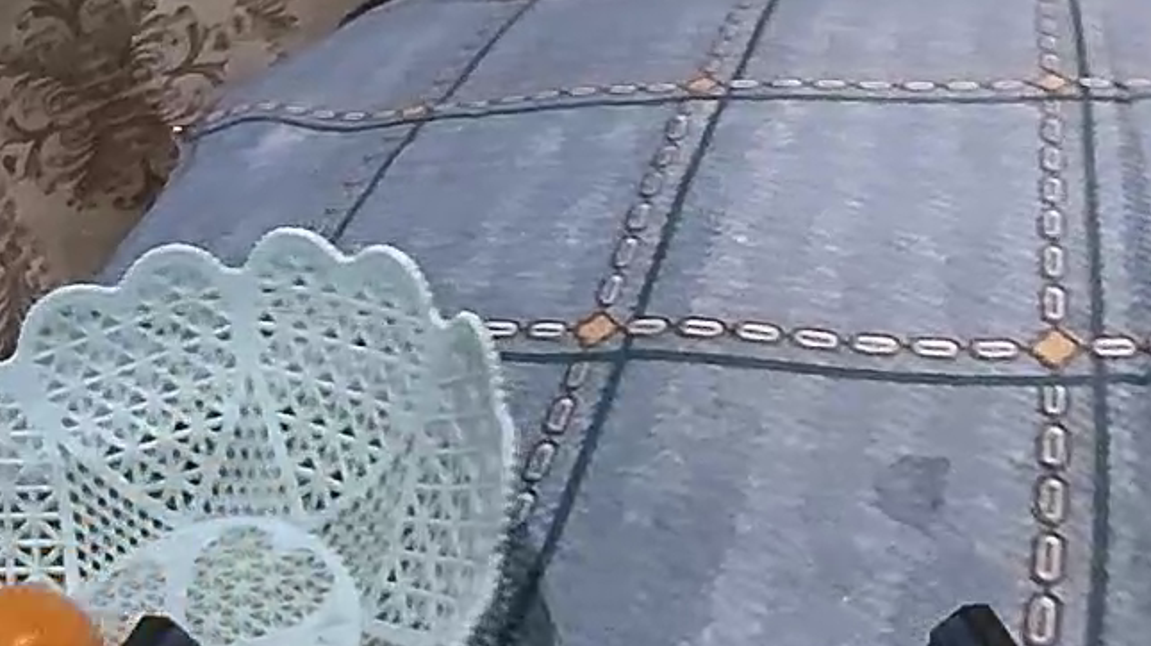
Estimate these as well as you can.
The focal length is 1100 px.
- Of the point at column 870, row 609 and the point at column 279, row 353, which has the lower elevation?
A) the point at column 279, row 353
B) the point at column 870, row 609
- B
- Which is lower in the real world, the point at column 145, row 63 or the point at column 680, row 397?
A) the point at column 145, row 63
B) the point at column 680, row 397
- B
